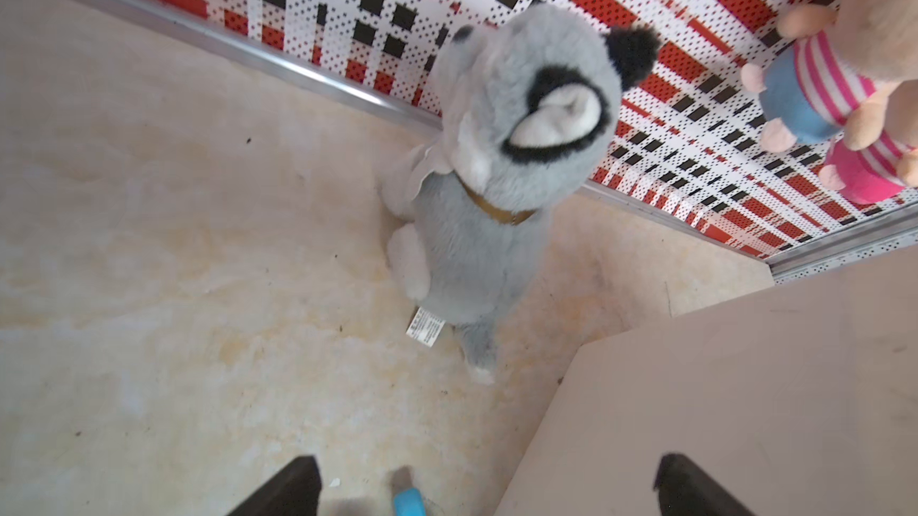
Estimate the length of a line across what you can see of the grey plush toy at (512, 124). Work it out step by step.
Actual size ≈ 21.5 cm
Endpoints: (420, 305), (569, 13)
Size in the image = √((569 − 420)² + (305 − 13)²) = 328 px
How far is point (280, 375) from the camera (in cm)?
25.8
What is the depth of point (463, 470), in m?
0.298
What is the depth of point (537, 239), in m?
0.282
